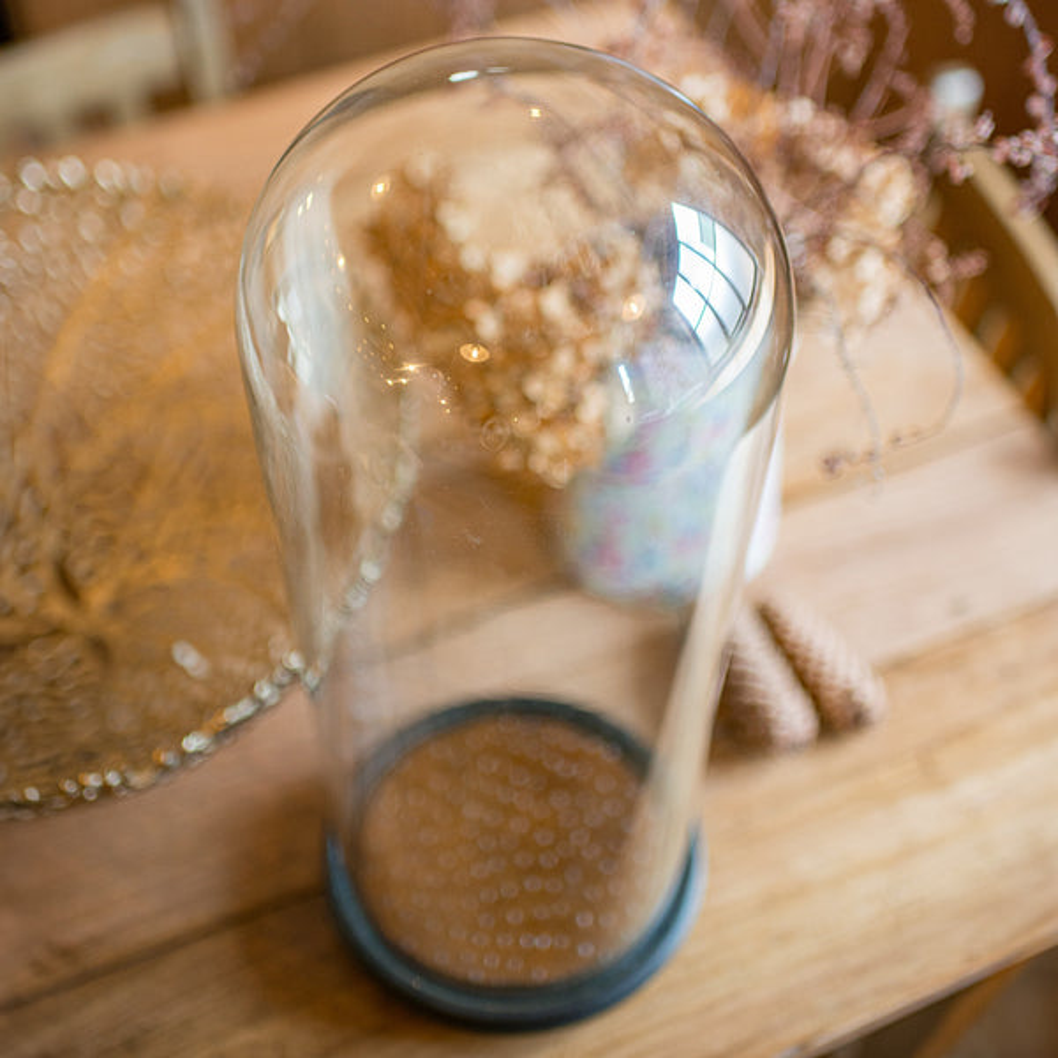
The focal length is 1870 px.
What's the minimum gripper opening that fits around the glass dome at 514,498 (mm)? 154
Please estimate the real-world length of the glass dome at 514,498, taking its longest visible dimension. Give it in mm. 315
Need depth of the glass dome at 514,498 from the camera. Give it in mm. 579
